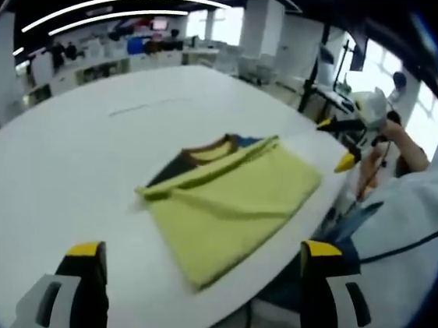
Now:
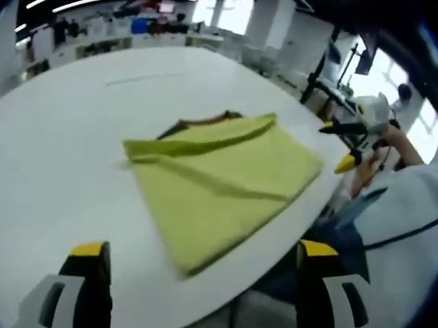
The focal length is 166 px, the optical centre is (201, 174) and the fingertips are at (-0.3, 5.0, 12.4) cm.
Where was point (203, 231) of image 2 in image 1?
[209, 252]
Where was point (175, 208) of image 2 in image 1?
[184, 235]
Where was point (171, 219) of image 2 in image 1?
[181, 244]
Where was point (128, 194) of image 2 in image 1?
[141, 228]
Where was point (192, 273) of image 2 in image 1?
[203, 287]
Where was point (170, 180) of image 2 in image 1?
[178, 211]
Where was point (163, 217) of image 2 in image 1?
[174, 244]
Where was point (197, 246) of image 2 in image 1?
[205, 265]
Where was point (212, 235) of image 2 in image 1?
[218, 255]
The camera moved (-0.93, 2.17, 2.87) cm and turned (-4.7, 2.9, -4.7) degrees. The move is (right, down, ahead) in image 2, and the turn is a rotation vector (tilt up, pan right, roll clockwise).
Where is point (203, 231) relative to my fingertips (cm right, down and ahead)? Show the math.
Same point in image 1: (209, 252)
Lens distortion: small
With the camera's turn undone = (209, 252) rotated by (4.7, -2.9, 4.7) degrees = (195, 236)
Shift in x = 195 - 203 = -8 px, too small to triangulate
Depth by eye ~ 18.2 cm
Right of the camera ~ 0.1 cm
Down from the camera ~ 6.5 cm
Offset = (right, down, depth) - fingertips = (0.1, 6.5, 18.2) - (-0.3, 5.0, 12.4) = (0.4, 1.5, 5.8) cm
Between the fingers? no
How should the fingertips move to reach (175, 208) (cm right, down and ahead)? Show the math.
Same point in image 1: (184, 235)
Lens distortion: too large to triangulate
Depth by eye ~ 19.4 cm
Right of the camera = (x - centre x) * depth / focal length = (175 - 201) * 19.4 / 166 = -3.0 cm
Down from the camera = (y - centre y) * depth / focal length = (208 - 174) * 19.4 / 166 = 4.0 cm
Offset = (right, down, depth) - fingertips = (-3.0, 4.0, 19.4) - (-0.3, 5.0, 12.4) = (-2.7, -1.0, 7.0) cm
Between the fingers? no
